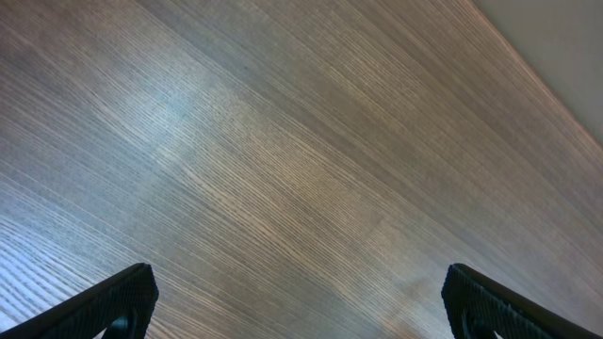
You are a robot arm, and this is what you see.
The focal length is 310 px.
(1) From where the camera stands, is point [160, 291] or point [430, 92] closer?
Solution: point [160, 291]
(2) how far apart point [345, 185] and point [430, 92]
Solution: 6.1 inches
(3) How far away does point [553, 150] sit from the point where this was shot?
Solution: 16.0 inches
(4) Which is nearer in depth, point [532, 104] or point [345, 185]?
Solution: point [345, 185]
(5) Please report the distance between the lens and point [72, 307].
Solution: 2.6 inches
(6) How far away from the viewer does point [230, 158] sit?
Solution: 12.1 inches
